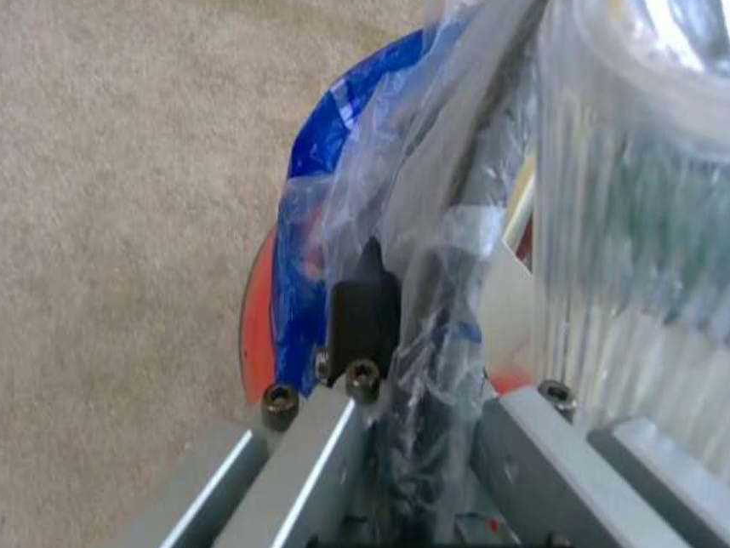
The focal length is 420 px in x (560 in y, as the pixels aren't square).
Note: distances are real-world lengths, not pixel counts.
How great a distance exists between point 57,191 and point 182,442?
0.741ft

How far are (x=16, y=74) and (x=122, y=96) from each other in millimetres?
98

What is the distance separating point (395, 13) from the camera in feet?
2.47

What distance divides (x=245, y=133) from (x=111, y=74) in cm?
15.5

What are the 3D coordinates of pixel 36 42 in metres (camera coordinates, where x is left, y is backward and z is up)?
(0.357, -0.432, 0.189)

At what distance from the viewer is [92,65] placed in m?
0.45

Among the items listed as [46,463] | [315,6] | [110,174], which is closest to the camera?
[46,463]

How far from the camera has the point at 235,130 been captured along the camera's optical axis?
51.4 cm

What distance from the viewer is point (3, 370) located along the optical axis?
341 mm

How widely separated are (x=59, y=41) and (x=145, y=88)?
0.09 metres

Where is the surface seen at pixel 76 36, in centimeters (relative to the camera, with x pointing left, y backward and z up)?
(32.8, -45.4, 20.3)

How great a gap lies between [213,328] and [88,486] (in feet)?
0.49

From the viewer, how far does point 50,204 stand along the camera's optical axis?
15.48 inches

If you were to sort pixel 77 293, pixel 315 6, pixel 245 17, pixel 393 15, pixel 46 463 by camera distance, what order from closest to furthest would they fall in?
pixel 46 463 → pixel 77 293 → pixel 245 17 → pixel 315 6 → pixel 393 15

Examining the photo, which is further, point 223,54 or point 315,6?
point 315,6

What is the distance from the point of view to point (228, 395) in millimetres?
423

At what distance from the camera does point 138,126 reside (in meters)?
0.46

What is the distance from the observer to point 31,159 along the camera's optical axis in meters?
0.40

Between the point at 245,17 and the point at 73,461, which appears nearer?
the point at 73,461

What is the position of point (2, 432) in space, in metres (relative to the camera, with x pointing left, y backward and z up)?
(0.300, -0.330, -0.099)

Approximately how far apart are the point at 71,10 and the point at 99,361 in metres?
0.32

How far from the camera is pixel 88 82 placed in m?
0.45
